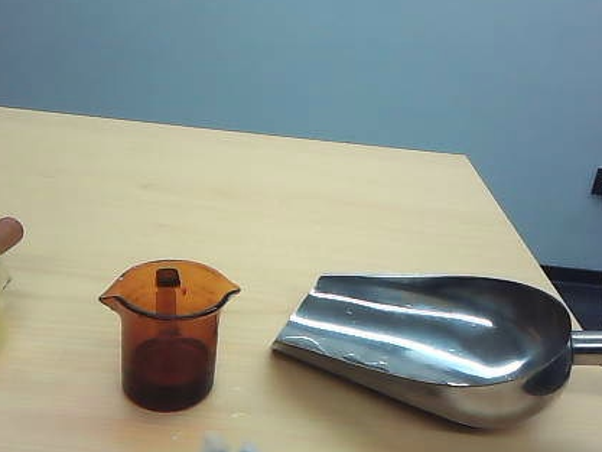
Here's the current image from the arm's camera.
<question>What's the camera depth reading for the metal scoop at pixel 432,340?
A. 184 mm
B. 395 mm
C. 40 mm
D. 86 mm</question>
<answer>B</answer>
<question>how far away is the spot at pixel 445,368 from the camera in this shot
A. 187 mm
B. 373 mm</question>
<answer>B</answer>
<question>Please report the distance between the lens and the spot at pixel 445,431.
A. 357 mm
B. 226 mm
C. 143 mm
D. 563 mm</question>
<answer>A</answer>
